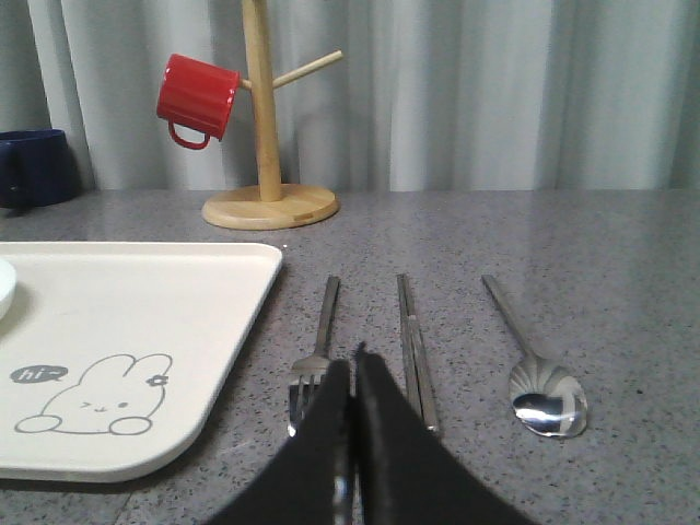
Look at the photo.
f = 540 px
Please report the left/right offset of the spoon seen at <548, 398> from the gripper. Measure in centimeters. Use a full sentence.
Seen from the wrist camera, the spoon seen at <548, 398> is offset from the fingertips by 9.7 cm right.
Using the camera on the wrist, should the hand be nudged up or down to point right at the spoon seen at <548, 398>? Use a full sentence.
In the wrist camera image, pointing straight at the spoon seen at <548, 398> requires the gripper to move down.
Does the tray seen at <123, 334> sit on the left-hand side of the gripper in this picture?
Yes
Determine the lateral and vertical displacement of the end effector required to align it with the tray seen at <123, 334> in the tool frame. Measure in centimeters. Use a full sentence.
To center the tray seen at <123, 334> on the tool axis, the gripper moves 14.7 cm left and 10.1 cm down.
